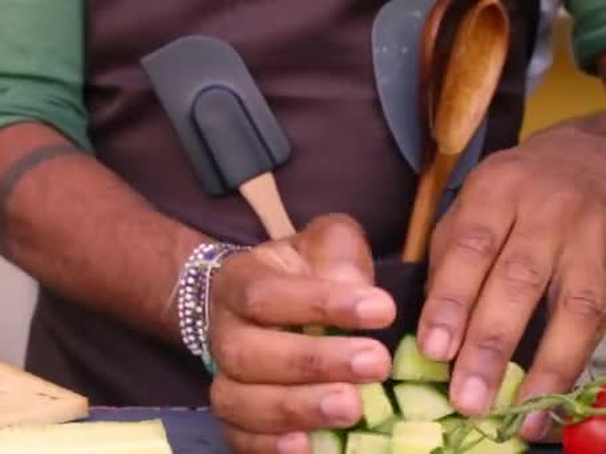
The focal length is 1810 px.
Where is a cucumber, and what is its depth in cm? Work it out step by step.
Location: (421, 402)
Edges: (394, 392), (453, 412)
Span in the image = sqrt((453 - 394)^2 + (412 - 392)^2) = 62 px
Actual span ≈ 2.9 cm
Depth = focal length * actual span / span in the image = 1810 * 2.9 / 62 = 84.7 cm
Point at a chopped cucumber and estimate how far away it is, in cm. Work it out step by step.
Location: (416, 364)
Edges: (395, 353), (448, 380)
Span in the image = sqrt((448 - 395)^2 + (380 - 353)^2) = 59 px
Actual span ≈ 2.8 cm
Depth = focal length * actual span / span in the image = 1810 * 2.8 / 59 = 85.9 cm
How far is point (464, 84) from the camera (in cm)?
99.4
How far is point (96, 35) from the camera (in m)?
1.237
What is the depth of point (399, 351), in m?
0.848
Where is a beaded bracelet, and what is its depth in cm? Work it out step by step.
Location: (200, 296)
Edges: (192, 353), (207, 243)
Span in the image = sqrt((207 - 192)^2 + (353 - 243)^2) = 111 px
Actual span ≈ 6.0 cm
Depth = focal length * actual span / span in the image = 1810 * 6.0 / 111 = 97.8 cm
